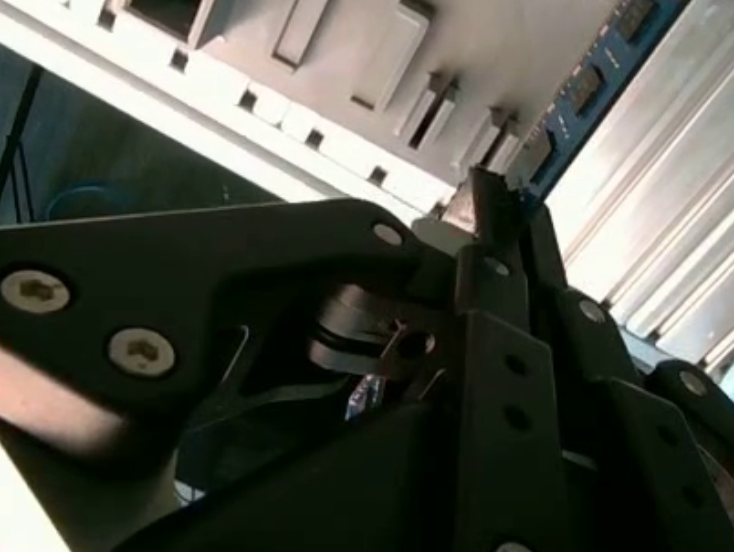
**If I'm looking through this camera, how far away is the point at (31, 112)?
1. 95.5 inches 2. 26.9 inches 3. 50.7 inches 4. 14.3 inches**
3.

**If I'm looking through this camera, how far away is the point at (543, 66)?
1. 7.8 inches 2. 13.9 inches 3. 4.4 inches**
2.

**If I'm looking through this camera, how far away is the point at (378, 507)?
1. 12.2 inches 2. 24.7 inches 3. 6.0 inches 4. 2.9 inches**
4.

**If I'm looking through this camera, how far away is the point at (218, 311)?
1. 3.6 inches 2. 2.2 inches 3. 5.7 inches**
1.

**If I'm looking through this camera, how far away is the point at (298, 84)?
1. 53.8 inches 2. 28.2 inches 3. 14.8 inches 4. 7.8 inches**
3.

**If I'm looking through this camera, how far away is the point at (559, 331)?
1. 19.6 inches 2. 9.7 inches 3. 2.3 inches 4. 4.8 inches**
4.

**depth from camera for the point at (461, 393)
1. 5.8 inches 2. 9.7 inches 3. 3.4 inches**
3.

**Based on this photo, what's the distance between the point at (298, 84) and the point at (543, 66)?
1. 6.9 inches 2. 4.9 inches**
2.

